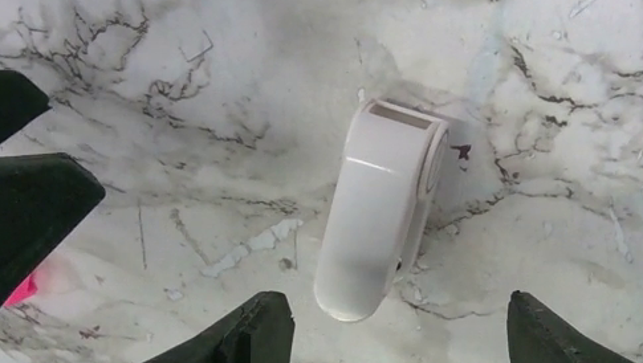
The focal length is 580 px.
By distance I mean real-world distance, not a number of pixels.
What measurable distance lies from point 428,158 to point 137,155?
0.124 metres

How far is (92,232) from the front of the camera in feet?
0.863

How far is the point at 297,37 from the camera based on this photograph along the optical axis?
0.650 ft

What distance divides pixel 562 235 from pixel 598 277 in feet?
0.064

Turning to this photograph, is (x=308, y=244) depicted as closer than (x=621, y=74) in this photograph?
No

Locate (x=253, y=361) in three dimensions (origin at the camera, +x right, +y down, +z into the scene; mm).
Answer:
(-13, 36, 115)

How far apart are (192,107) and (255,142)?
26 mm

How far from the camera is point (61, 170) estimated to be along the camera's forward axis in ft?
0.444

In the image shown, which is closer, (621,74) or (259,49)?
(621,74)

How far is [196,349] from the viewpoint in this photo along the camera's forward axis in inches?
4.15

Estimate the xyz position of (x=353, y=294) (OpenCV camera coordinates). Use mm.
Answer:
(10, 35, 177)

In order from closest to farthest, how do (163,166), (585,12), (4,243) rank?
(4,243), (585,12), (163,166)

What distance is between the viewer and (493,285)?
196 millimetres

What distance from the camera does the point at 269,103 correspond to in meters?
0.210

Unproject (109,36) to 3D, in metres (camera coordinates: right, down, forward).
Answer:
(-0.075, -0.052, 0.227)

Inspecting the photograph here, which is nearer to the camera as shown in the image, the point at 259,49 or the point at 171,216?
the point at 259,49

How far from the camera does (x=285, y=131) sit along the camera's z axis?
21.1 centimetres

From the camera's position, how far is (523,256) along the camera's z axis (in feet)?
0.619

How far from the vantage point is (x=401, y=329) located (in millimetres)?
217

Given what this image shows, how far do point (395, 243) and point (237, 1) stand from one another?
0.318ft

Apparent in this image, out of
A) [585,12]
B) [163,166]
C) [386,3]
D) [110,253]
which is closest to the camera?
[585,12]

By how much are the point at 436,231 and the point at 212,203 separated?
89 millimetres

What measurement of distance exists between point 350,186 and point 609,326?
10.3 centimetres
